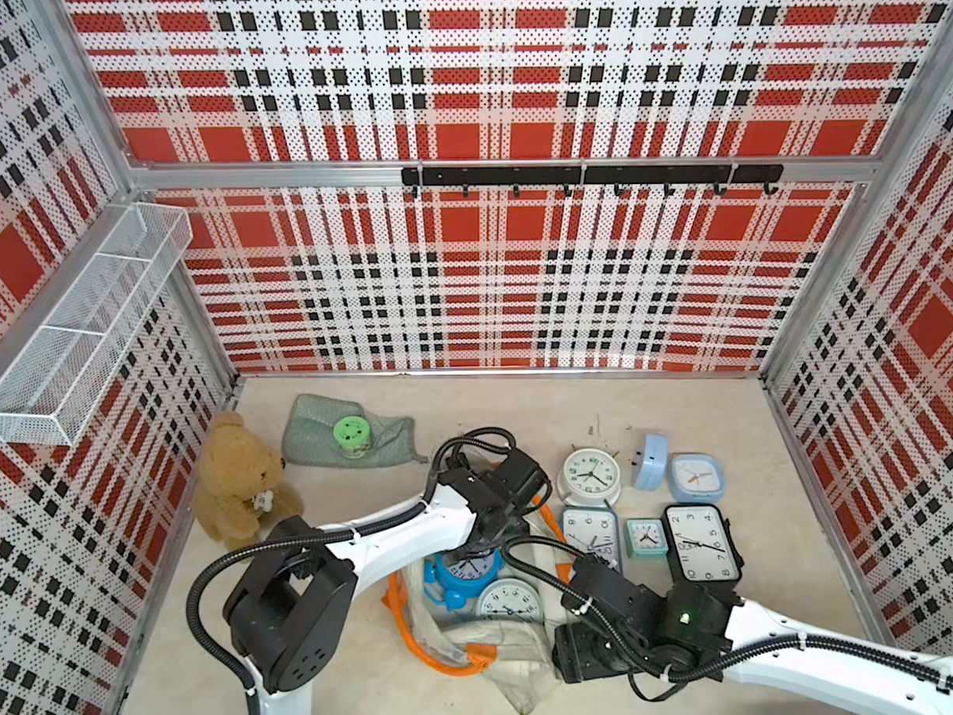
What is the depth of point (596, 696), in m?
0.828
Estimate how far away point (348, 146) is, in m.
0.893
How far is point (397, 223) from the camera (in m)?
1.005
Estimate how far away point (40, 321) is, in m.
0.710
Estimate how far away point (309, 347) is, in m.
1.231
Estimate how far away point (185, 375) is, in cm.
112.2
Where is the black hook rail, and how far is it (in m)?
(721, 175), 0.905 m
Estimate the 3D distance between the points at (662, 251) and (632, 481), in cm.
42.6
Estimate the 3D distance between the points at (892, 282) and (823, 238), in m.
0.153
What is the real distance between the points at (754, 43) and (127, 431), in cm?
109.1
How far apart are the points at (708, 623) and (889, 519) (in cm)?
60.4
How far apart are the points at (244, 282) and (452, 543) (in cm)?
74.3
